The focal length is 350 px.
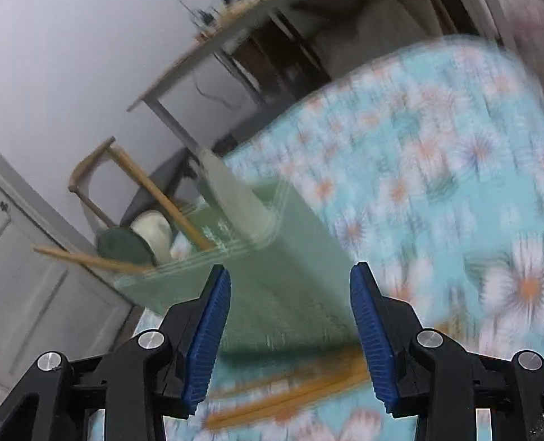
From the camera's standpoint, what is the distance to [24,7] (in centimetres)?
118.5

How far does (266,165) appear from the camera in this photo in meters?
0.56

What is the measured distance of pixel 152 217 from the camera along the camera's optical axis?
0.33 metres

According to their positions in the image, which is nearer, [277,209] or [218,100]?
[277,209]

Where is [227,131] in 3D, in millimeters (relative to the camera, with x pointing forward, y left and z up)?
(2150, 287, 563)

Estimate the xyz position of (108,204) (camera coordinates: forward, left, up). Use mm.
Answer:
(1476, 760, 60)

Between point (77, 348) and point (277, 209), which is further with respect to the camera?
point (77, 348)

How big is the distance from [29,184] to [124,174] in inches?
19.42

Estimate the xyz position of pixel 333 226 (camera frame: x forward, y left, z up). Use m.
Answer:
(0.354, -0.063, -0.007)

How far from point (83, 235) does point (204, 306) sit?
150.7 cm

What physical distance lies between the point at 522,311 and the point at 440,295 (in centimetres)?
6.5

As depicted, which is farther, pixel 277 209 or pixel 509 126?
pixel 509 126

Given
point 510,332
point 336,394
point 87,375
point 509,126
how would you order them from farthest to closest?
point 509,126
point 336,394
point 510,332
point 87,375

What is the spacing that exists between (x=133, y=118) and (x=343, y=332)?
5.674 ft

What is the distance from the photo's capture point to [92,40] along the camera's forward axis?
4.930 ft

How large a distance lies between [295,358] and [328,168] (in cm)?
24.7

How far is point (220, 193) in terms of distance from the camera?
0.17 meters

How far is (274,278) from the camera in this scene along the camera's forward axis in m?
0.19

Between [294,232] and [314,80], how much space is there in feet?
4.02

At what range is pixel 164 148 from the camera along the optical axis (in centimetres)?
176.6

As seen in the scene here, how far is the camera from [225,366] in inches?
12.63

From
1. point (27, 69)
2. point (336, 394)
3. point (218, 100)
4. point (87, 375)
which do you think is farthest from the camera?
point (218, 100)

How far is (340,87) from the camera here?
521 millimetres
